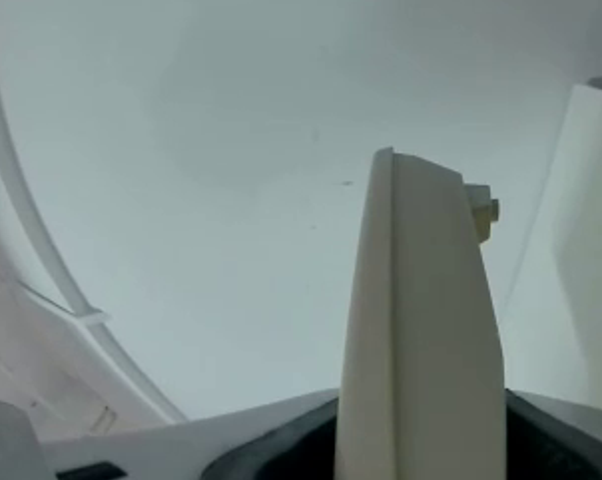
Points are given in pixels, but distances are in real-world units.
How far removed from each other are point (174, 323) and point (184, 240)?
1.290ft

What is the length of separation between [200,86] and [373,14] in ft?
0.864

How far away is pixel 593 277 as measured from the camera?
158mm

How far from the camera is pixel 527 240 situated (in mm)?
321

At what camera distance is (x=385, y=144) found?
1.146 feet

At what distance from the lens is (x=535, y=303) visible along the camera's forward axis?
0.275 meters

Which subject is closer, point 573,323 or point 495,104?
point 573,323

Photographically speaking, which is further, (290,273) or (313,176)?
(290,273)

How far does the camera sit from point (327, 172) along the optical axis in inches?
16.15

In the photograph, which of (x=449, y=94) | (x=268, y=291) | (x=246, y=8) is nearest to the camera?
(x=449, y=94)

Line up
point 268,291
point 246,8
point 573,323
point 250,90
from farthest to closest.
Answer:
1. point 268,291
2. point 250,90
3. point 246,8
4. point 573,323

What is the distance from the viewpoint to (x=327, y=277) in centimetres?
52.8

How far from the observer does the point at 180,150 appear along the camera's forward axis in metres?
0.516

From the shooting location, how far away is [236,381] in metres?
1.018

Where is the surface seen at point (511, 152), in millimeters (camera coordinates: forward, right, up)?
(276, 230, 105)

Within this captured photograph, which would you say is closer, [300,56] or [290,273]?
[300,56]

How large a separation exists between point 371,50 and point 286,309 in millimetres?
496

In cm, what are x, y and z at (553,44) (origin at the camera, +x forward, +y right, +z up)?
(19.6, 22.9, 20.6)

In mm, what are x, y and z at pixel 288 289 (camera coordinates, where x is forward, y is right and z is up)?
(594, -26, -94)

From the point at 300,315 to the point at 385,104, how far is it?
0.445m

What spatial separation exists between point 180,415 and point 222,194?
1813mm

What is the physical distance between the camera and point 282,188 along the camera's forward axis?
0.461m

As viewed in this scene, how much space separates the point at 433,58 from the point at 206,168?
1.240ft
